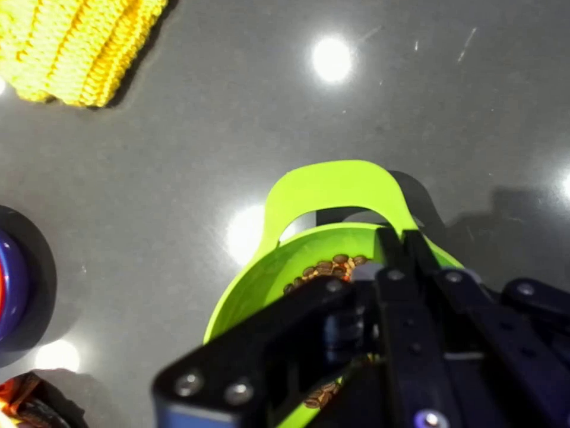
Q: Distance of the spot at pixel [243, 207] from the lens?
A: Somewhere near 14.6 in.
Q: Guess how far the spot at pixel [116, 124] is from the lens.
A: 15.6 in.
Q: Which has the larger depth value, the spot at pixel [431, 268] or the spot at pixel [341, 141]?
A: The spot at pixel [341, 141], I'd say.
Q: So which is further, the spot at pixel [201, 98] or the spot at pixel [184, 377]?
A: The spot at pixel [201, 98] is further away.
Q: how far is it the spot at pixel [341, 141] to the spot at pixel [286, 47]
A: It comes to 3.7 in.
